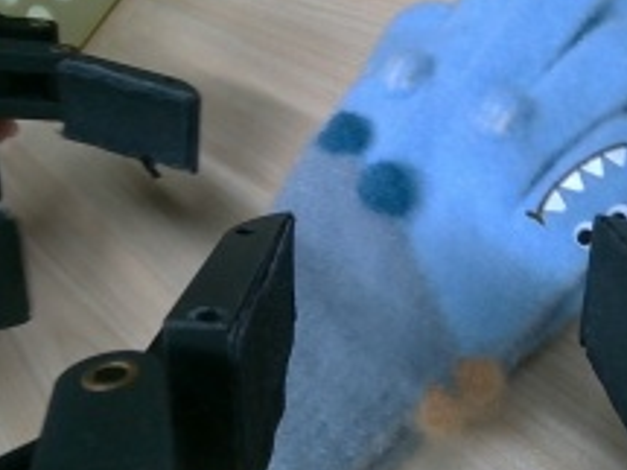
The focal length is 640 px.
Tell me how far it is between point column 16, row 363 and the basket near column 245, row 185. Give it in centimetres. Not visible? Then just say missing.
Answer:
missing
